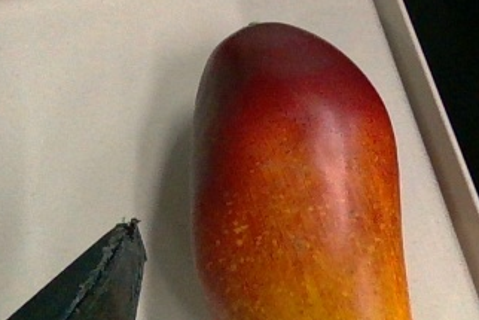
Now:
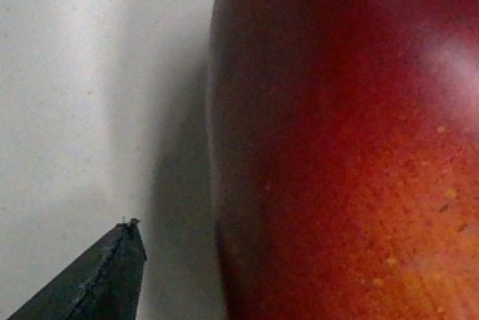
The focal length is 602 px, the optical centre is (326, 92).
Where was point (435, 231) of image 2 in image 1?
[278, 152]
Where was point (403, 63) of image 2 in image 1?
[272, 89]
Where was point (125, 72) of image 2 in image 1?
[149, 126]
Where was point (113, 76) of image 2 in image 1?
[142, 128]
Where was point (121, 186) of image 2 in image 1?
[140, 186]
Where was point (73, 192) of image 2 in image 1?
[113, 188]
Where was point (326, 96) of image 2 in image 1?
[239, 101]
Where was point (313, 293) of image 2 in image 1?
[227, 176]
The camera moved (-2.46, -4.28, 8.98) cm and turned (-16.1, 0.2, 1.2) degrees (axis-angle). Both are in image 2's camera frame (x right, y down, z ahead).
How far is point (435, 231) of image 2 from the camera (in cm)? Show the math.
Match in image 1: (278, 152)
Lens distortion: small
With the camera's turn undone = (278, 152) rotated by (16.1, -0.2, -1.2) degrees = (275, -18)
Disparity in y = -18 − 231 = -249 px
Pixels from centre = -18 − 92 = -110 px
Depth = (focal length × move down − pixels from centre × move ahead) ÷ disparity = (602 × (-4.28) − (-110) × 8.98) ÷ (-249) = (-2576.56 − (-987.8)) ÷ (-249) = -1588.76 ÷ (-249) = 6.4 cm
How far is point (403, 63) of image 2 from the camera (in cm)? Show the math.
Match in image 1: (272, 89)
Lens distortion: small
With the camera's turn undone = (272, 89) rotated by (16.1, -0.2, -1.2) degrees = (266, -84)
Disparity in y = -84 − 63 = -147 px
Pixels from centre = -84 − 92 = -176 px
Depth = (focal length × move down − pixels from centre × move ahead) ÷ disparity = (602 × (-4.28) − (-176) × 8.98) ÷ (-147) = (-2576.56 − (-1580.48)) ÷ (-147) = -996.08 ÷ (-147) = 6.8 cm
